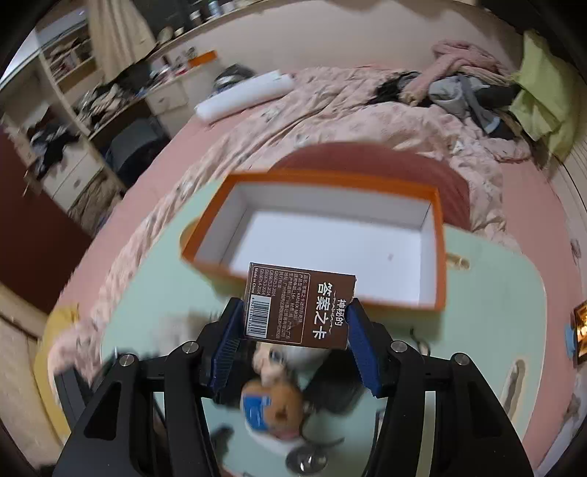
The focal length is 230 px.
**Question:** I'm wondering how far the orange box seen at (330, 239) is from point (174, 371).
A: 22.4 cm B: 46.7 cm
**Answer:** A: 22.4 cm

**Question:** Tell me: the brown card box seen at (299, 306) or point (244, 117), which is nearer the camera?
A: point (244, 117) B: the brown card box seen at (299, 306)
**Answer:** B: the brown card box seen at (299, 306)

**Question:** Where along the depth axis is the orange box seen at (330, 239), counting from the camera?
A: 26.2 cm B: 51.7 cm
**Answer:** A: 26.2 cm

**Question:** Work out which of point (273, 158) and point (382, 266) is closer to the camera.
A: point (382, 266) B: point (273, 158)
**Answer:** A: point (382, 266)

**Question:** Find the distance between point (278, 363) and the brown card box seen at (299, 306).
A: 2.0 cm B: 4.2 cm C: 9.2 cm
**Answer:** C: 9.2 cm

